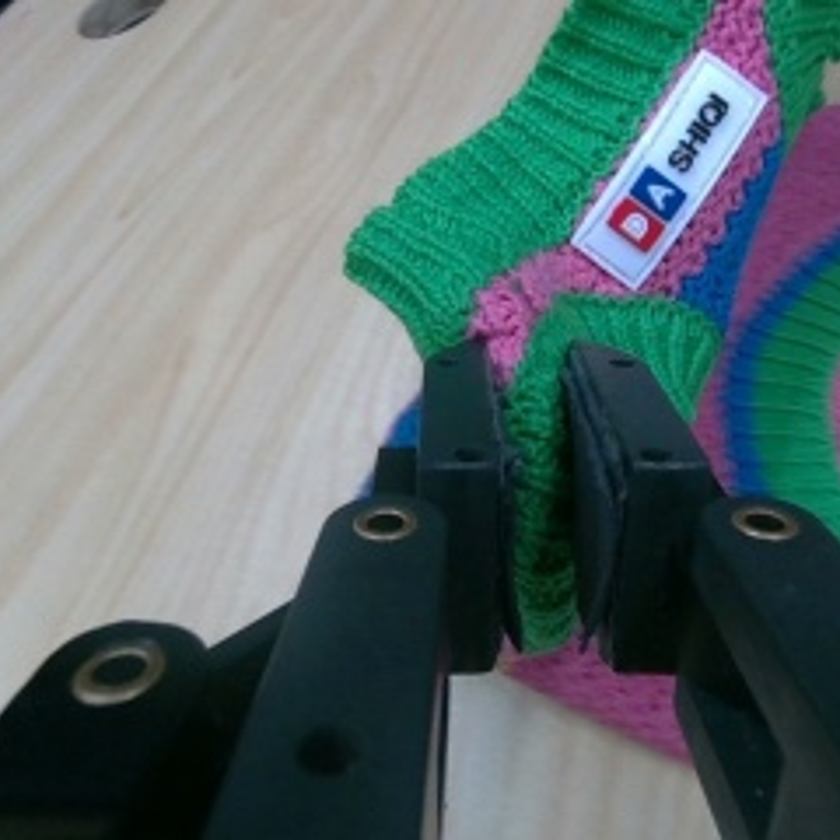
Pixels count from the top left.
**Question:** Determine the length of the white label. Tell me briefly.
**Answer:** It measures roughly 0.037 meters.

